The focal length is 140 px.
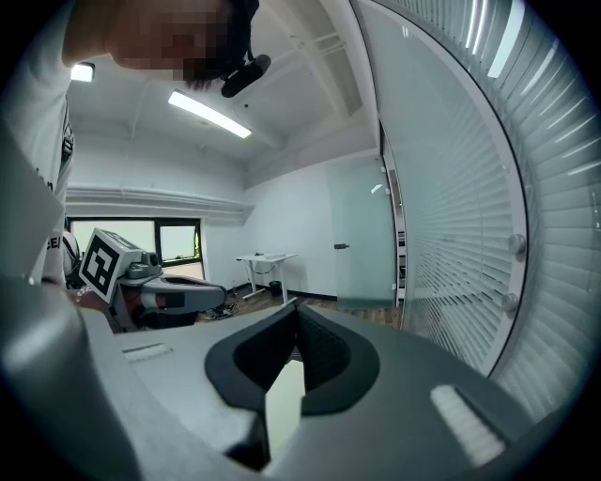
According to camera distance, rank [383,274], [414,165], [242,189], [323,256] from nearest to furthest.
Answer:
[414,165], [383,274], [323,256], [242,189]

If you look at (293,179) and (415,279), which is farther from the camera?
(293,179)

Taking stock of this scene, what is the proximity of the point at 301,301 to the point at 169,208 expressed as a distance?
3026 mm

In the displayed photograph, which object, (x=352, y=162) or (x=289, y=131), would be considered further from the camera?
(x=289, y=131)

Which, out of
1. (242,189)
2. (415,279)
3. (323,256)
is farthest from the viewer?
(242,189)

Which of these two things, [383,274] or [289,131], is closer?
[383,274]

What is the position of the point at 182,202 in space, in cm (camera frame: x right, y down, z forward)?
(-224.1, -66.6, 225.3)

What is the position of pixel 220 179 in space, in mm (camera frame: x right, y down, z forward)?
(-1810, -1316, 2904)

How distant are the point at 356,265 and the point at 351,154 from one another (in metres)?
1.818

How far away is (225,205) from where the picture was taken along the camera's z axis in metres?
2.909

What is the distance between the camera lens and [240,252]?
345.1 cm

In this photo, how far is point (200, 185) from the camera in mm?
2523

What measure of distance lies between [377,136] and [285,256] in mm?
2180

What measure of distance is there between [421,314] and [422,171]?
78.8cm

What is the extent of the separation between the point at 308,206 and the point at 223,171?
7.368 feet

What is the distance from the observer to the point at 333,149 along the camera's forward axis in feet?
7.422

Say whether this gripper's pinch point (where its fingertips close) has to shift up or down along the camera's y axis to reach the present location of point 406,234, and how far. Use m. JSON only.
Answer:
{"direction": "up", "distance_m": 0.074}

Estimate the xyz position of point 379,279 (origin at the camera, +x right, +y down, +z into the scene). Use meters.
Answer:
(1.199, 0.631, 1.887)

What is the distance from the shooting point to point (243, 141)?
263.2 cm

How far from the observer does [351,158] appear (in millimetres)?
2099

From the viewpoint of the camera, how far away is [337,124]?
2.206 meters

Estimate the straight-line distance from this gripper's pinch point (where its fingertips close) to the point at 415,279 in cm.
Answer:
108.9

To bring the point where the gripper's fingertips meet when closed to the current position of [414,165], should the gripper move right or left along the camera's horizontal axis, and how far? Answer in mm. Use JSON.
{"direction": "right", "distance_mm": 634}

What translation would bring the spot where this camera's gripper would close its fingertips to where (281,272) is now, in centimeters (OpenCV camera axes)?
(-28.6, 54.9, 221.1)

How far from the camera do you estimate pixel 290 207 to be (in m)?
2.708

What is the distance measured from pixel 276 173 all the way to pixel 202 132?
1739 millimetres

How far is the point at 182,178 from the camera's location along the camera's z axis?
2.192m
